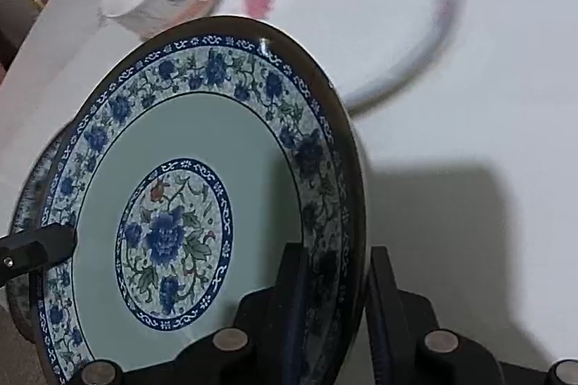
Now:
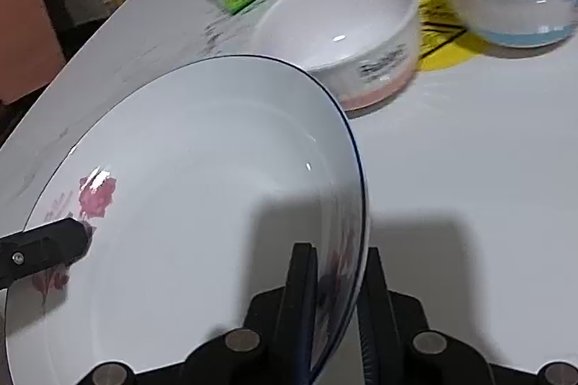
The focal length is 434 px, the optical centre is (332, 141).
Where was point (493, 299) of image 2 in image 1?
hidden
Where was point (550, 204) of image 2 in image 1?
[316, 50]
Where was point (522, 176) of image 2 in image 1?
[297, 37]
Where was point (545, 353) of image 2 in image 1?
hidden
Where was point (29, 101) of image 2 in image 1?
out of view
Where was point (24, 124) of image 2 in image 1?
out of view
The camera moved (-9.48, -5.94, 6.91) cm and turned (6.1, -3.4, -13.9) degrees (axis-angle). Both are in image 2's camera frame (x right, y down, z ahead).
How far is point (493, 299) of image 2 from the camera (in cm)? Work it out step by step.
Same point in image 1: hidden, so can't triangulate
Estimated depth ≈ 18.3 cm
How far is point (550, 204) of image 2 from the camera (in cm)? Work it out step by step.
Same point in image 1: (316, 50)
Lens distortion: too large to triangulate
Estimated depth ≈ 20.0 cm
